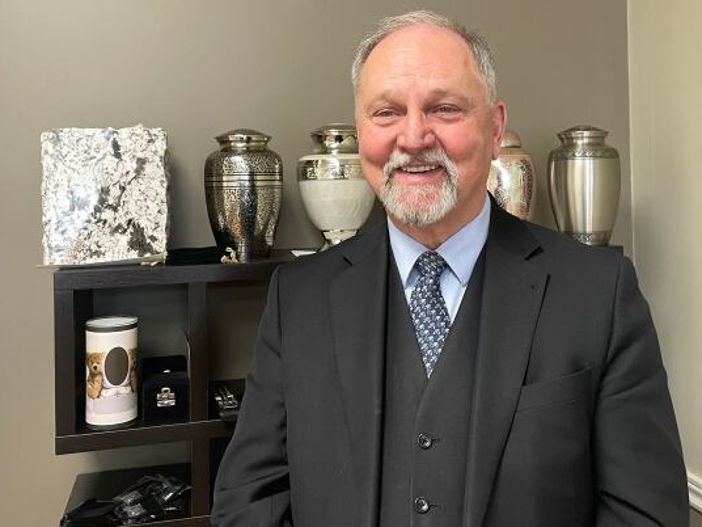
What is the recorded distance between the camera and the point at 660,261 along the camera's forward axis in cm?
189

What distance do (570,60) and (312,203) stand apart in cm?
91

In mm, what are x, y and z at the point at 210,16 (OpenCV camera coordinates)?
(-347, -611, 1800)

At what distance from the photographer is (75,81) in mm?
1734

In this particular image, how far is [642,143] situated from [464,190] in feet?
3.45

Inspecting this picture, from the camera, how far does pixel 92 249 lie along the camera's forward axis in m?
1.52

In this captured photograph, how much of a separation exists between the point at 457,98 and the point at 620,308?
1.41 ft

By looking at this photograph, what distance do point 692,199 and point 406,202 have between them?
3.16 ft

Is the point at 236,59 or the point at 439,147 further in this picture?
the point at 236,59

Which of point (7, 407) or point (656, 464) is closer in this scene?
point (656, 464)

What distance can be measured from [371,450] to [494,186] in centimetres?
82

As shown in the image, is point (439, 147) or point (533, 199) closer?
point (439, 147)

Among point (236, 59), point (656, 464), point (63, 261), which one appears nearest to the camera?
point (656, 464)

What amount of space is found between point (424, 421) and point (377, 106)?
0.52m

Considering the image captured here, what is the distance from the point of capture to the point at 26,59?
1714 millimetres

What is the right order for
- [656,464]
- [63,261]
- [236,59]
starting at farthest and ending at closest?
[236,59] → [63,261] → [656,464]

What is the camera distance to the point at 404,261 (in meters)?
1.24

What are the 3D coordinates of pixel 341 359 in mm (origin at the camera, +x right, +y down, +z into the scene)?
(-16, 158, 1180)

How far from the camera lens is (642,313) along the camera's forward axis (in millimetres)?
1148

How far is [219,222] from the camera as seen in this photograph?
1.62 metres

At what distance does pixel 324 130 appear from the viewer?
1641 millimetres

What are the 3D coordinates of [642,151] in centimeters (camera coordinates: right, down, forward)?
(82, -32, 198)

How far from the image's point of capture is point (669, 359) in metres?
1.87
